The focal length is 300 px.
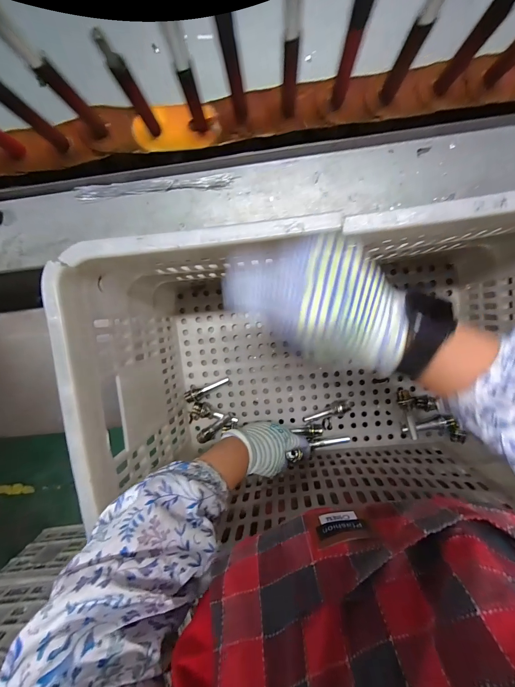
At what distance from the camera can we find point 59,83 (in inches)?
10.42

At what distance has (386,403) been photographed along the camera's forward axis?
1.796ft

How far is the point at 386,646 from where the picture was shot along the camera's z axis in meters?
0.152

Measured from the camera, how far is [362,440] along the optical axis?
0.554 m

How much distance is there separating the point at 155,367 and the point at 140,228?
0.194 metres

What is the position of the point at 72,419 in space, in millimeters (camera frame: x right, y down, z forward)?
(-174, 72, 287)

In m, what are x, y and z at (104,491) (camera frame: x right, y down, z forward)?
(-0.157, 0.152, 0.312)

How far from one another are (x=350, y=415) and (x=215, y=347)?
0.276 m

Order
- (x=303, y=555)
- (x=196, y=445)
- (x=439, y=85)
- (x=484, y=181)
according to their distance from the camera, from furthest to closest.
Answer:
(x=196, y=445) > (x=484, y=181) > (x=439, y=85) > (x=303, y=555)

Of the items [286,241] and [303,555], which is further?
[286,241]

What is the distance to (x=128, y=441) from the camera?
14.45 inches

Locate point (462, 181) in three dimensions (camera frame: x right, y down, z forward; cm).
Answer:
(23.6, -18.6, 35.1)

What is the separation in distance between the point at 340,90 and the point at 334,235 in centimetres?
17.1

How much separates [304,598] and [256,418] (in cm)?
38.8

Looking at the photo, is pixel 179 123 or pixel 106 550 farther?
pixel 179 123

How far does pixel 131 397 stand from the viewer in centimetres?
38.0

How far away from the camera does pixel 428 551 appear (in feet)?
0.600

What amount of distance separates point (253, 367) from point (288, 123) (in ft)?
1.190

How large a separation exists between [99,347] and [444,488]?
45.2 centimetres

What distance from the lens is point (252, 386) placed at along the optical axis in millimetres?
559

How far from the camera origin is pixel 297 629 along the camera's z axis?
16.4cm

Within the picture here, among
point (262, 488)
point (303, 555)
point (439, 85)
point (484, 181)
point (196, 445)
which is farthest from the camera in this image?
point (196, 445)

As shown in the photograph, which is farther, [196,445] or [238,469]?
[196,445]
